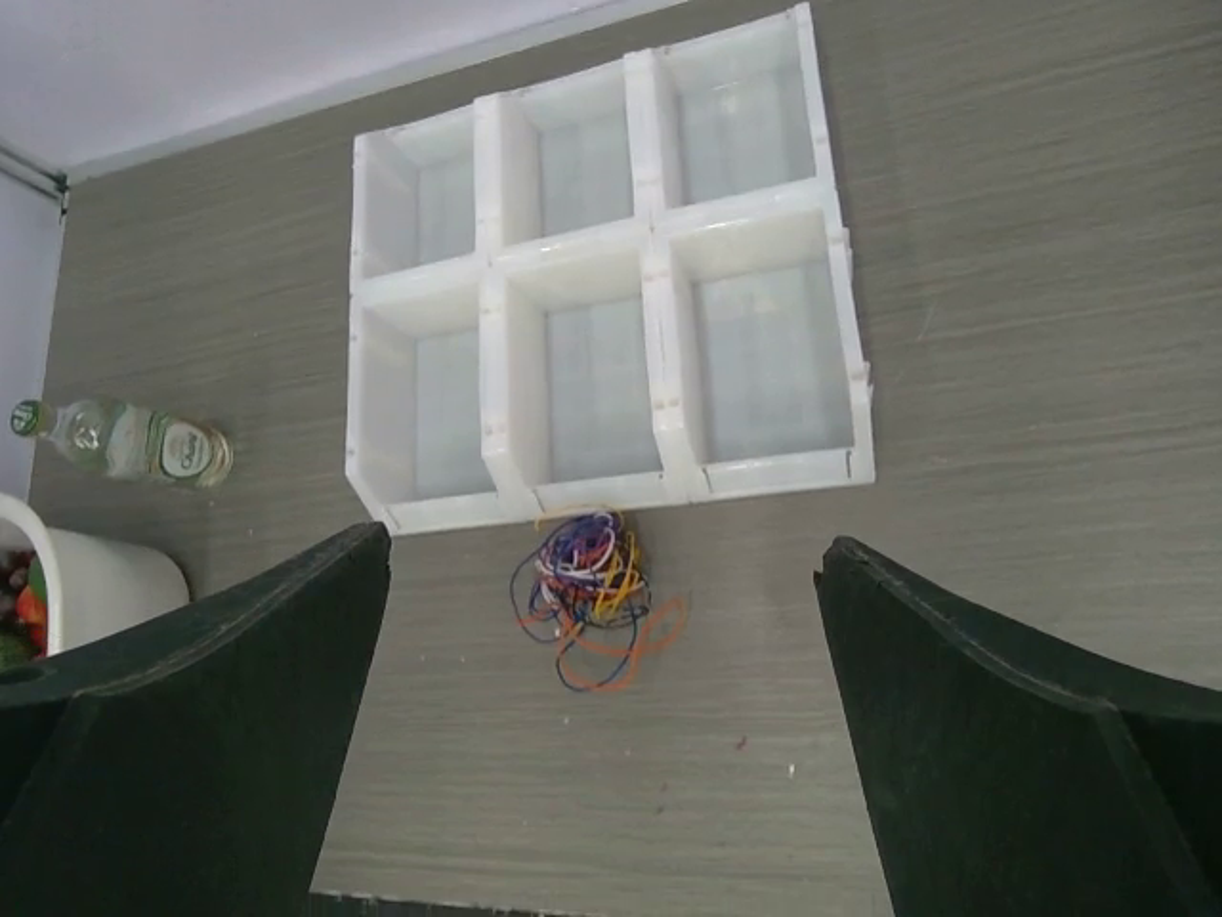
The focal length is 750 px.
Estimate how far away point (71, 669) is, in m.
0.08
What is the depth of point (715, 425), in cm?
54.2
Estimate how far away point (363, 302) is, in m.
0.57
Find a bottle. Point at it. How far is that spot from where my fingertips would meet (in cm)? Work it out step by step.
Where the fingertips would meet: at (600, 548), depth ≈ 14.9 cm
Bottle: at (121, 440), depth ≈ 58.6 cm
Forward = object depth - fingertip depth = 58.6 - 14.9 = 43.7 cm
Right of the fingertips ≈ -38.7 cm
Down from the fingertips ≈ -3.2 cm
Straight-line distance = √(forward² + right² + down²) = √(43.7² + (-38.7)² + (-3.2)²) = 58.5 cm
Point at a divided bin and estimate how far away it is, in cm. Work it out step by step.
Location: (604, 314)
Opposite edges: (354, 298), (845, 243)
Apparent size = √((845 - 354)² + (298 - 243)²) = 494 px
Actual size ≈ 35.8 cm
Depth = focal length · actual size / apparent size = 750 · 35.8 / 494 = 54.4 cm
